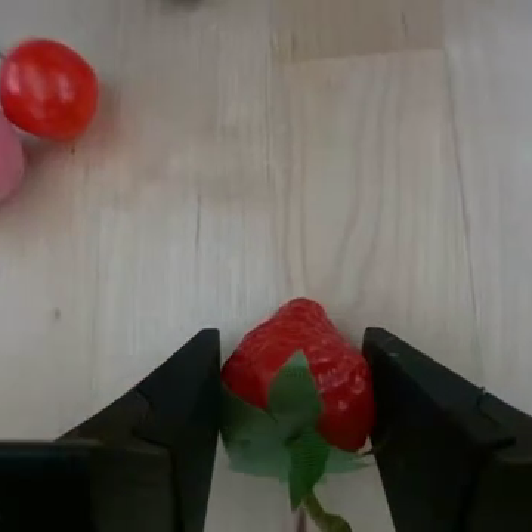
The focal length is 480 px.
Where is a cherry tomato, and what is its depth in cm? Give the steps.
Pixel: (48, 86)
Endpoints: (35, 135), (39, 38)
Span in pixels = sqrt((39 - 35)^2 + (135 - 38)^2) = 97 px
Physical span: about 2.5 cm
Depth = focal length * physical span / span in pixels = 480 * 2.5 / 97 = 12.4 cm
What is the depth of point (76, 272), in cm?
12.7
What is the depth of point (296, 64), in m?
0.133
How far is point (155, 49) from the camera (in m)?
0.140
